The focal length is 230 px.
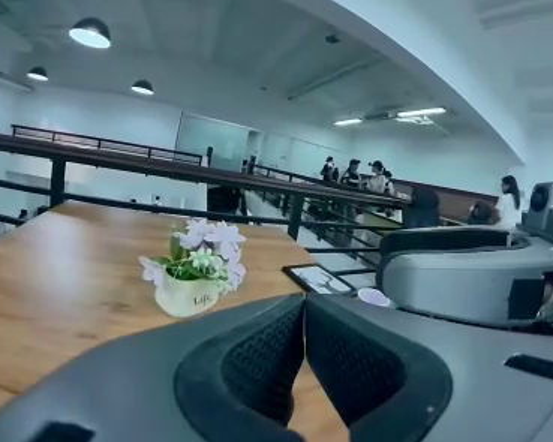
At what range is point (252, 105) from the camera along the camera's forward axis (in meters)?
5.381

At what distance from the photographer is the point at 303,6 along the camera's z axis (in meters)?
1.077

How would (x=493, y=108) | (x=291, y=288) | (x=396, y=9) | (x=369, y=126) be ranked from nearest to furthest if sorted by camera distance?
(x=291, y=288), (x=396, y=9), (x=493, y=108), (x=369, y=126)

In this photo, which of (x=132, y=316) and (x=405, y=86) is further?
(x=405, y=86)

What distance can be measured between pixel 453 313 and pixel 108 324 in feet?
1.576

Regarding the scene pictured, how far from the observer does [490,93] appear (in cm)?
185.1

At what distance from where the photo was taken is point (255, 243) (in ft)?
2.953

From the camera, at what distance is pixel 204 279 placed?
0.436m

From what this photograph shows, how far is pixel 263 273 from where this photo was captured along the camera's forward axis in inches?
26.84

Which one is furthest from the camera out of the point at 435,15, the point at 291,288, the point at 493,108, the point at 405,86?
the point at 405,86

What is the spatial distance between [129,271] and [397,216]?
266.9 cm

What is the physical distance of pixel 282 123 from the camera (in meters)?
5.635

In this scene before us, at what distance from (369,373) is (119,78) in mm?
6321

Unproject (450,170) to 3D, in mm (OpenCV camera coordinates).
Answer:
(3991, -1080, 4243)

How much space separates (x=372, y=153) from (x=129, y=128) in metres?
6.177

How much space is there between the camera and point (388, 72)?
3531 mm

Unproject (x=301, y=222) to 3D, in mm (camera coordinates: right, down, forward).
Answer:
(159, 11, 1417)

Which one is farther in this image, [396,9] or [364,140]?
[364,140]

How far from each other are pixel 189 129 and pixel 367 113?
4.712 meters

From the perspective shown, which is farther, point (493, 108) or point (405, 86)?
point (405, 86)

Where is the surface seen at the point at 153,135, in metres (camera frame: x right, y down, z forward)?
(-3.086, -2.021, 5.063)

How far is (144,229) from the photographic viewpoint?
780 mm

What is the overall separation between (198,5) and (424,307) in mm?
4369
